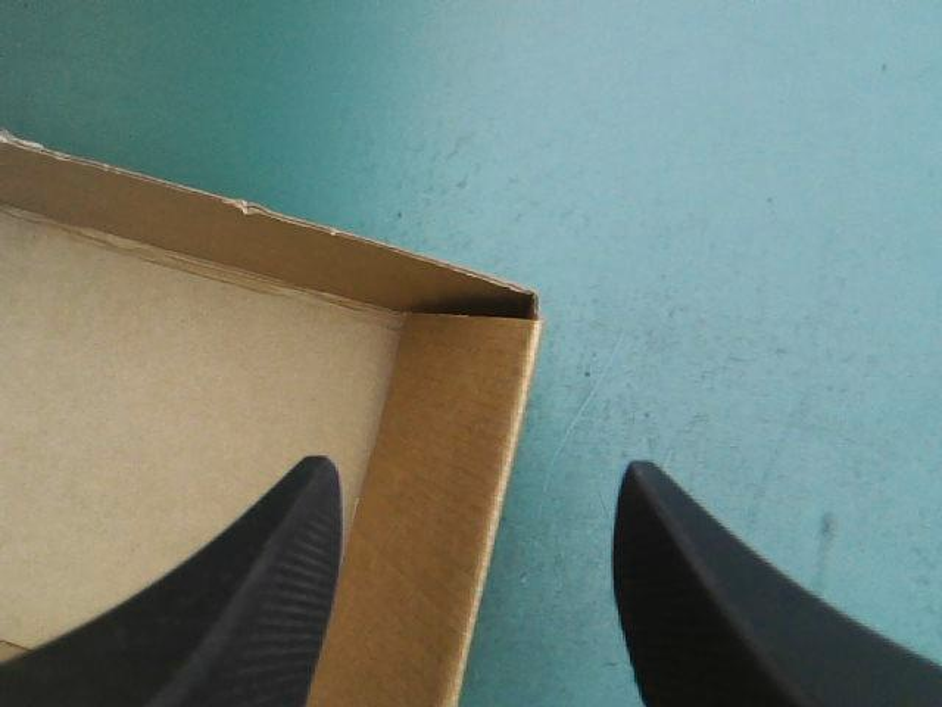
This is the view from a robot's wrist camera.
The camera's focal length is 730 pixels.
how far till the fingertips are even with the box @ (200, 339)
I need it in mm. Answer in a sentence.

Along the gripper's pointing direction, the box lies ahead of the fingertips by 196 mm.

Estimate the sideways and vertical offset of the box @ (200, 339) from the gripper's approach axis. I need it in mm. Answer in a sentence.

To center the box @ (200, 339) on the tool axis, the gripper moves 121 mm to the left and 50 mm down.

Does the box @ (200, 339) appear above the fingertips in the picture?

Yes.

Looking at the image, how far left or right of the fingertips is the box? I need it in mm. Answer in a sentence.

The arm's lateral step to align the jaws with the box is 121 mm to the left.

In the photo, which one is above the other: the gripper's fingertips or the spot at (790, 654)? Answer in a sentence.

In the photo, the gripper's fingertips are above the spot at (790, 654).

